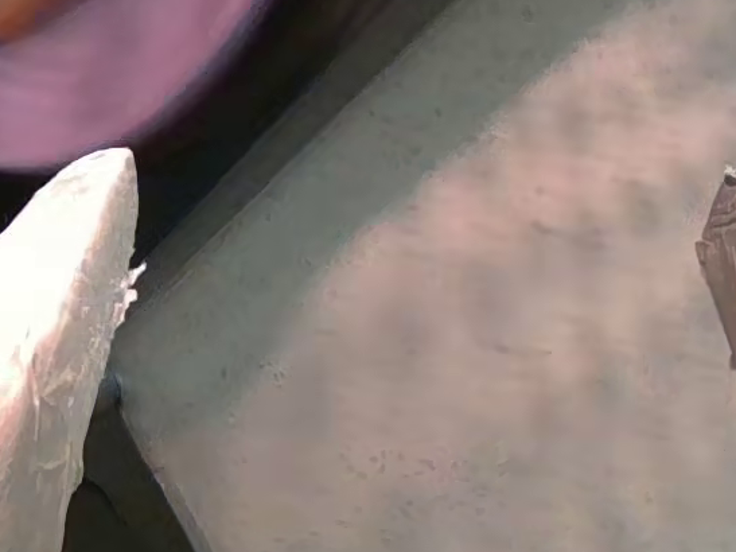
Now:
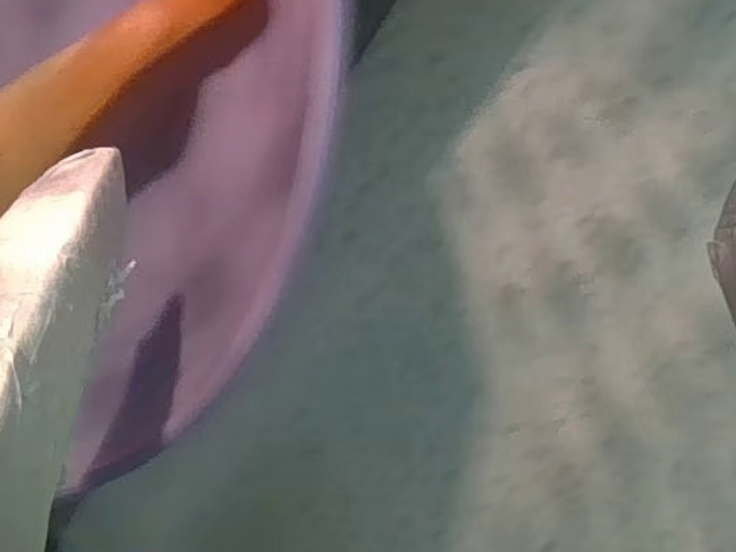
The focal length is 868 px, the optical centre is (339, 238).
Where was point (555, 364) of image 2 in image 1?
[558, 300]
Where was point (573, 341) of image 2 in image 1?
[580, 284]
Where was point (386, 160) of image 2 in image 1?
[464, 92]
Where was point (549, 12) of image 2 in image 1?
out of view
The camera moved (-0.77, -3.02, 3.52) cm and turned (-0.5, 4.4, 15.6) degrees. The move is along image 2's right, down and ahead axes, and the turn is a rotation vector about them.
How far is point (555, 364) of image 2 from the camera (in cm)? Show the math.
Same point in image 1: (558, 300)
Lens distortion: small
With the camera's turn undone = (558, 300) rotated by (0.5, -4.4, -15.6) degrees = (496, 240)
Shift in y = 240 - 364 = -124 px
Pixels from centre = 240 - 238 = 2 px
Depth = (focal length × move down - pixels from centre × move ahead) / shift = (868 × (-3.02) - 2 × 3.52) / (-124) = (-2621.36 - 7.04) / (-124) = -2628.4 / (-124) = 21.2 cm
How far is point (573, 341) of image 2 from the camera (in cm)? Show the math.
Same point in image 1: (580, 284)
Lens distortion: small
With the camera's turn undone = (580, 284) rotated by (0.5, -4.4, -15.6) degrees = (513, 219)
Shift in y = 219 - 341 = -122 px
Pixels from centre = 219 - 238 = -19 px
Depth = (focal length × move down - pixels from centre × move ahead) / shift = (868 × (-3.02) - (-19) × 3.52) / (-122) = (-2621.36 - (-66.88)) / (-122) = -2554.48 / (-122) = 20.9 cm
